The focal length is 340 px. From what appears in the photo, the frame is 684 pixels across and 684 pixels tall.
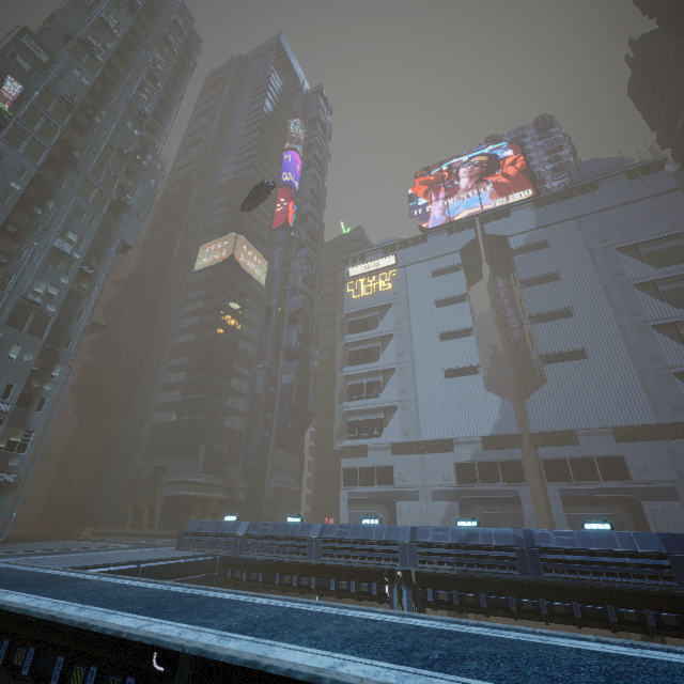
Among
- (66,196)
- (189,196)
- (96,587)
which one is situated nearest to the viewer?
(96,587)

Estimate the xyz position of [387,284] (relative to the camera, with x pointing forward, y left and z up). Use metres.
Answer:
(60.19, -7.99, 10.06)

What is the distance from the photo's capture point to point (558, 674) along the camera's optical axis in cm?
582

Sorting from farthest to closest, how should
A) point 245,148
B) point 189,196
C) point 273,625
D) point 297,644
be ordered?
1. point 245,148
2. point 189,196
3. point 273,625
4. point 297,644

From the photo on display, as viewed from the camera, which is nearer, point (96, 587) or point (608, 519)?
point (96, 587)

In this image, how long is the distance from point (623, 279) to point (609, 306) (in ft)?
13.9

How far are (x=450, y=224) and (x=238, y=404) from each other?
4597 centimetres

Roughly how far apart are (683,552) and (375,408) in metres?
38.5

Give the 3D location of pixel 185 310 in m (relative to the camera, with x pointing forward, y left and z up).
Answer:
(54.78, 25.08, 5.05)

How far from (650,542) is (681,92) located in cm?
6944

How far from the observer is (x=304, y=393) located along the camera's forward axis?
182 ft

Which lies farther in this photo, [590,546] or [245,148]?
[245,148]

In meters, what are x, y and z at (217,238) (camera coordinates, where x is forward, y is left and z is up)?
(59.25, 21.57, 17.87)

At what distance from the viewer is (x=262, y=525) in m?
24.1

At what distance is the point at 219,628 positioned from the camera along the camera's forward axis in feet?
25.8

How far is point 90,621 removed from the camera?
8.13 meters

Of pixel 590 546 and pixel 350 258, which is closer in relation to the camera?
pixel 590 546

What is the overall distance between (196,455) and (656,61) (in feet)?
300

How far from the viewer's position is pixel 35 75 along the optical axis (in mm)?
33719

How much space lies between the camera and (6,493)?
86.0 ft

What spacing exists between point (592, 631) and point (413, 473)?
39.5 metres

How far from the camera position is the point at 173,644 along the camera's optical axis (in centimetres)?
689

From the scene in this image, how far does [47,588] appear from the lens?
11750 millimetres
